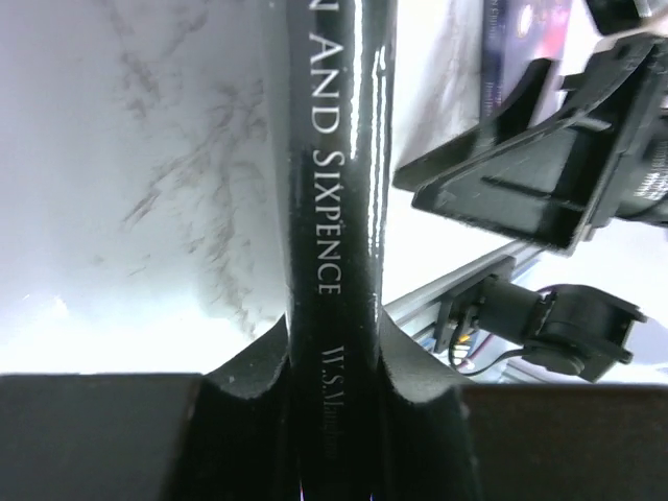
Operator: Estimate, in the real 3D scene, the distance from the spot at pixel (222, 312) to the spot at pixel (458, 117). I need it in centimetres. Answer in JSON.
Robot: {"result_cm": 23.2}
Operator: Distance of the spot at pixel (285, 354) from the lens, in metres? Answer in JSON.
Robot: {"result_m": 0.092}
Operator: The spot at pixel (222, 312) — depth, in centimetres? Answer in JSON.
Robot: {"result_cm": 19.2}
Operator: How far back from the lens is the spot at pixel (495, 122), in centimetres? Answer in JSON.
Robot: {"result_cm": 25.8}
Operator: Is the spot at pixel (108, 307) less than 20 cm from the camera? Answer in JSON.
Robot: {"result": true}
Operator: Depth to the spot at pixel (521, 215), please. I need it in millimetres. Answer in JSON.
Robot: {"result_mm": 206}
